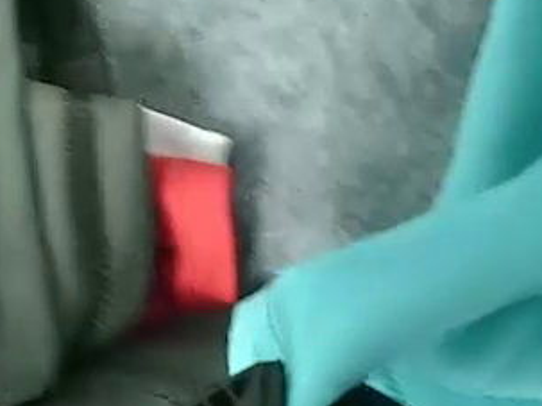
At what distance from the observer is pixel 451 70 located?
196 millimetres

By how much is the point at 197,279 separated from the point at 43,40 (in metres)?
0.09

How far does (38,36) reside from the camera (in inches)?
9.25

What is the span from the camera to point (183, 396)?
18.3 centimetres

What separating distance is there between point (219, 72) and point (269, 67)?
0.049 ft

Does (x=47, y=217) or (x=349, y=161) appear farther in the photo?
(x=349, y=161)

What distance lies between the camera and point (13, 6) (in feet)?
0.69

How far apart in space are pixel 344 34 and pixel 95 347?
98 millimetres

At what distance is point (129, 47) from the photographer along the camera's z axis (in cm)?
23.5

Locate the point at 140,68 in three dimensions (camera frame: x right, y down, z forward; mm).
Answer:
(-36, -38, 233)

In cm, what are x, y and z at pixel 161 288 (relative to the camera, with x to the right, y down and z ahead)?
(-2.7, 2.1, 20.1)

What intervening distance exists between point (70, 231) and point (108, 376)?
33 millimetres

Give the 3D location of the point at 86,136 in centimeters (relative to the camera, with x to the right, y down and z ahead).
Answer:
(-4.2, -1.5, 19.2)

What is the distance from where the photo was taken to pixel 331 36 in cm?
20.9

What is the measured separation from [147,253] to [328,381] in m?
0.08

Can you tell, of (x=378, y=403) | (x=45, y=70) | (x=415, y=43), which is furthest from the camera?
(x=45, y=70)

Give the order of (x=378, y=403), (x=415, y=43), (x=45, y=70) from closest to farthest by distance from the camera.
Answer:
(x=378, y=403) < (x=415, y=43) < (x=45, y=70)

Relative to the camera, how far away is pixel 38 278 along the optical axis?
0.573ft

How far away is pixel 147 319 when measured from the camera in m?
0.20

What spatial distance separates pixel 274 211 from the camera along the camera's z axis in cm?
21.6

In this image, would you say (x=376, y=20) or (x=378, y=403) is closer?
(x=378, y=403)

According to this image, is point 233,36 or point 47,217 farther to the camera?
point 233,36

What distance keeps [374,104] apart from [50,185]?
0.263ft
